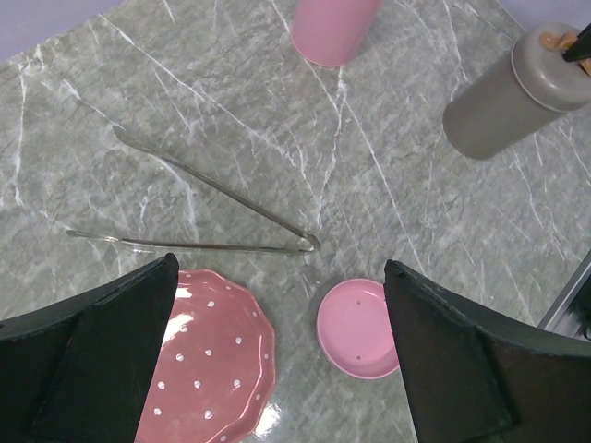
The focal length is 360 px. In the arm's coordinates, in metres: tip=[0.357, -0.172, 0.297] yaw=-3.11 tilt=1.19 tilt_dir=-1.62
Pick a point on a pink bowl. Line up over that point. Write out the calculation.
Pink bowl: pixel (355, 339)
Going straight down, the gripper lands at: (240, 308)
Offset right in the image ≈ 0.136 m
Offset up in the image ≈ -0.031 m
Image right, in the arm's axes = (cos(yaw), sin(yaw)) = (cos(-3.11), sin(-3.11)) = (-1.000, -0.032)
Image up, in the arm's axes = (-sin(yaw), cos(yaw)) = (0.032, -1.000)
Move = offset right · image right + offset up · image up = 0.136 · (-1.000, -0.032) + (-0.031) · (0.032, -1.000) = (-0.137, 0.027) m
Target = tip + move = (0.357, -0.172) + (-0.137, 0.027) = (0.220, -0.145) m
Length of the move = √((-0.137)² + 0.027²) = 0.140 m
Lined up to begin with (within 0.02 m)? 0.140 ≥ 0.02, so no
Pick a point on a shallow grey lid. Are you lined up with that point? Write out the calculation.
Shallow grey lid: pixel (557, 83)
Going straight down, the gripper lands at: (240, 308)
Offset right in the image ≈ 0.321 m
Offset up in the image ≈ 0.239 m
Image right, in the arm's axes = (cos(yaw), sin(yaw)) = (cos(-3.11), sin(-3.11)) = (-1.000, -0.032)
Image up, in the arm's axes = (-sin(yaw), cos(yaw)) = (0.032, -1.000)
Move = offset right · image right + offset up · image up = 0.321 · (-1.000, -0.032) + 0.239 · (0.032, -1.000) = (-0.313, -0.249) m
Target = tip + move = (0.357, -0.172) + (-0.313, -0.249) = (0.044, -0.421) m
Length of the move = √((-0.313)² + (-0.249)²) = 0.400 m
Lined up (within 0.02 m)? 0.400 ≥ 0.02, so no
